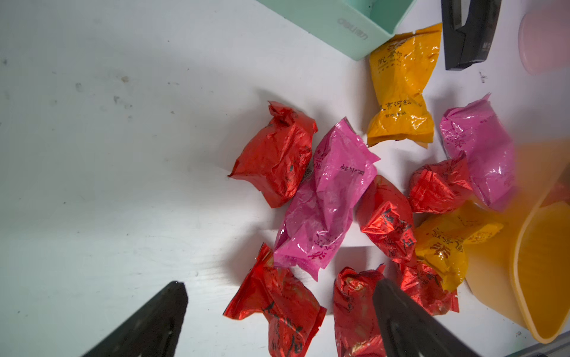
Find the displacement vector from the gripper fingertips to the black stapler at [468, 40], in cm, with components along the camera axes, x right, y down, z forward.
[21.9, -20.1, 14.0]
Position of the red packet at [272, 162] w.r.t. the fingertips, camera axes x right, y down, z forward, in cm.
[-0.8, -6.0, 5.3]
